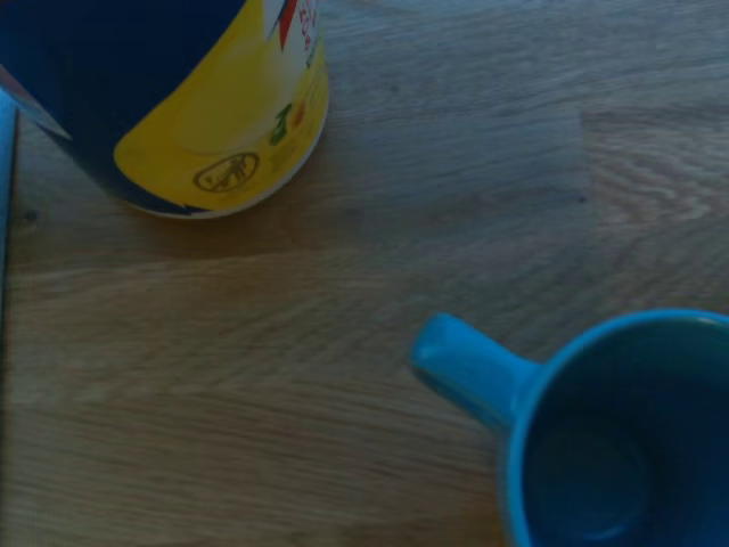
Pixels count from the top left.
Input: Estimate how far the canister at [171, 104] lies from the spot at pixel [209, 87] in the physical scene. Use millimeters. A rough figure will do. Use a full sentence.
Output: A string stretched from the spot at pixel [209, 87] to the canister at [171, 104] would measure 11 mm.
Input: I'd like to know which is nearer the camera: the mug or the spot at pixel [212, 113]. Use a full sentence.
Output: Between the mug and the spot at pixel [212, 113], the one more in the foreground is the spot at pixel [212, 113].
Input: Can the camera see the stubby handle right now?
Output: yes
